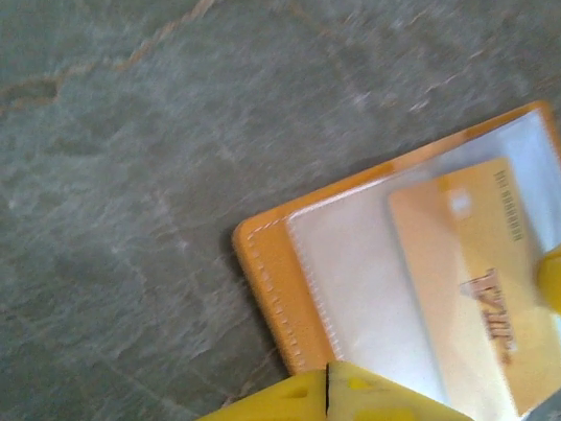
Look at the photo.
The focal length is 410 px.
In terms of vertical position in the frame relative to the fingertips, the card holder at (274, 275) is further up.
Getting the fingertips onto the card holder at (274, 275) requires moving 2 cm to the left, 2 cm up and 2 cm forward.
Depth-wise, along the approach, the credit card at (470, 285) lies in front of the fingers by 4 cm.
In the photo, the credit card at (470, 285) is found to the right of the gripper.
